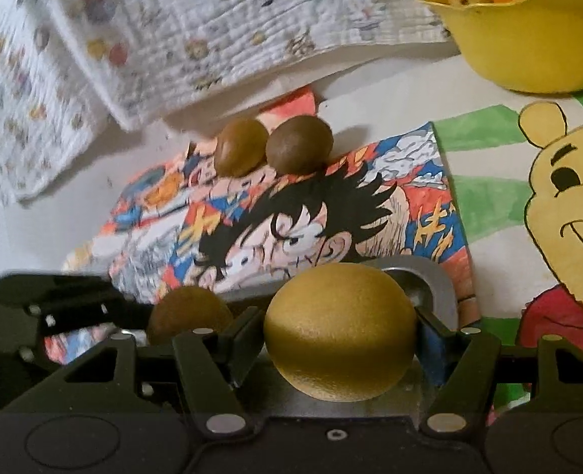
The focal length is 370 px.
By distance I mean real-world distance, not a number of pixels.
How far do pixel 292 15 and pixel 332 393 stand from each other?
0.38m

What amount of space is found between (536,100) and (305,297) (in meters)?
0.27

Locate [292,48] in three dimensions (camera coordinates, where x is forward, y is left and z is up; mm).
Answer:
(389, 3, 213)

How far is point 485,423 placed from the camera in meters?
0.05

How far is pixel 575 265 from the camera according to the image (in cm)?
14.7

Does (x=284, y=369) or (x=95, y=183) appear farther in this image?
(x=95, y=183)

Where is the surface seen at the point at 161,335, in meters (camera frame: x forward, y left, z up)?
(0.184, 0.068, -0.051)

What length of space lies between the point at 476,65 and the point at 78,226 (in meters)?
0.79

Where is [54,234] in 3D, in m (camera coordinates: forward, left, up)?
(0.775, 0.573, 0.000)

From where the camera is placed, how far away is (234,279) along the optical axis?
0.935 feet

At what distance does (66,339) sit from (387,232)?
0.35 m

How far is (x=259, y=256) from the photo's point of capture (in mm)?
288

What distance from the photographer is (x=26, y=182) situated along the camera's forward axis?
2.114ft

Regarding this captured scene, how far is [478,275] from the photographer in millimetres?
174

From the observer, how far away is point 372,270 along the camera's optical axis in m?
0.13

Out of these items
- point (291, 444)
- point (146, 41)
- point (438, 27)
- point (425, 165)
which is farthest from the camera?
point (146, 41)

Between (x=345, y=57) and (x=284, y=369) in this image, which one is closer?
(x=284, y=369)

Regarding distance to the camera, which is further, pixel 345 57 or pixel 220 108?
pixel 220 108

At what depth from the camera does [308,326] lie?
0.376ft

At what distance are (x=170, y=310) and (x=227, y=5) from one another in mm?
345

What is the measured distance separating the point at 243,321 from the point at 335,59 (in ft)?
1.23

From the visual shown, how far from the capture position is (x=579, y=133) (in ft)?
0.66

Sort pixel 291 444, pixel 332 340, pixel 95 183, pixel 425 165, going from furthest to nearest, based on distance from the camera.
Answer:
pixel 95 183 → pixel 425 165 → pixel 332 340 → pixel 291 444
